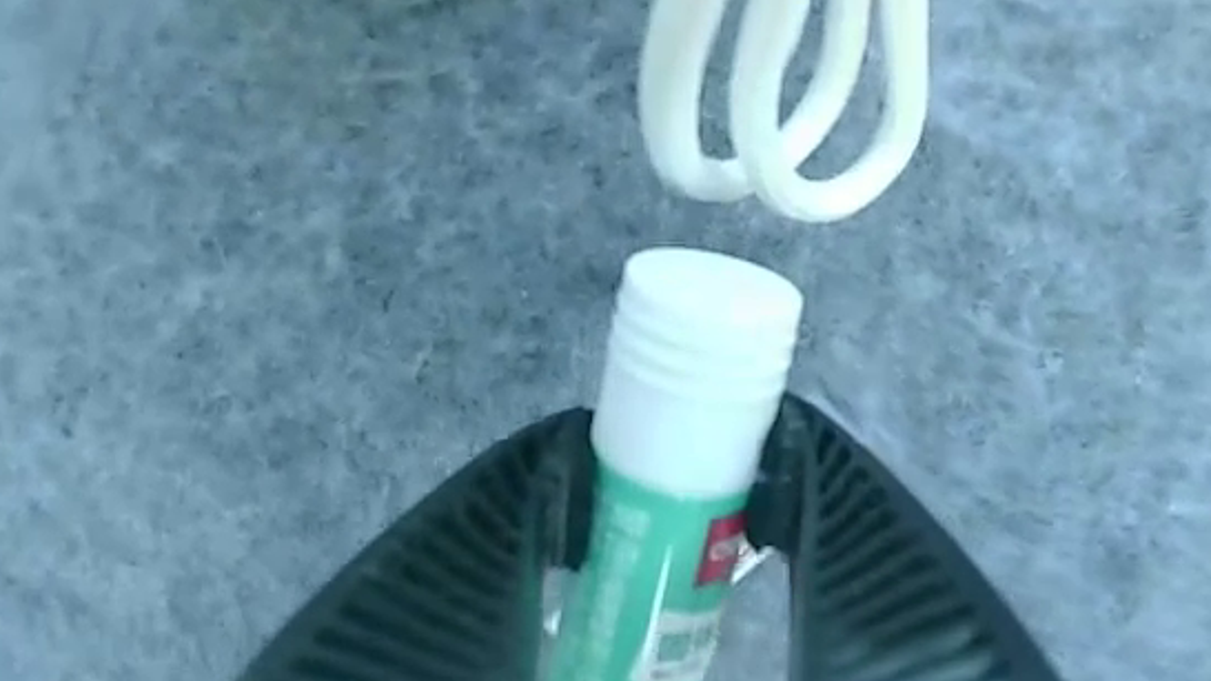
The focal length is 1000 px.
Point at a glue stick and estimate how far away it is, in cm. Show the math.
Pixel: (708, 322)
Opposite edges: (595, 508), (743, 538)
Span in the image = sqrt((743 - 595)^2 + (538 - 508)^2) = 151 px
Actual span: about 1.8 cm
Distance = focal length * actual span / span in the image = 1000 * 1.8 / 151 = 11.9 cm
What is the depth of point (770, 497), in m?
0.115
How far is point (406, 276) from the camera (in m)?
0.191
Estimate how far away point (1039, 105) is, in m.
0.168
